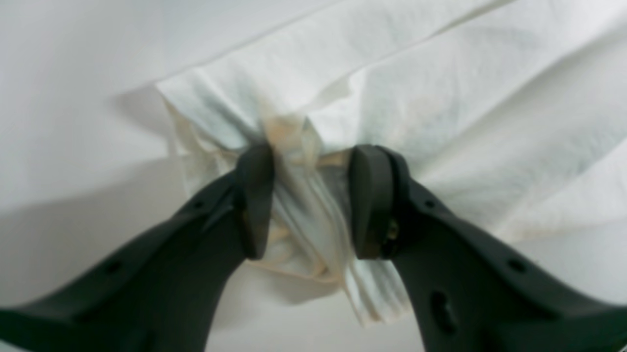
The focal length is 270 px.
How far is point (31, 18) from me, looking through this camera? Tell me briefly.
10.3 centimeters from the camera.
How distant is point (432, 60) from point (17, 249)? Tell me briefly.
I'd say 21.1 centimeters.
In this picture, how far from the camera is point (432, 60)? Tell me briefly.
Approximately 10.9 centimeters.
is the camera less than 22 centimeters away from point (52, 185)
yes
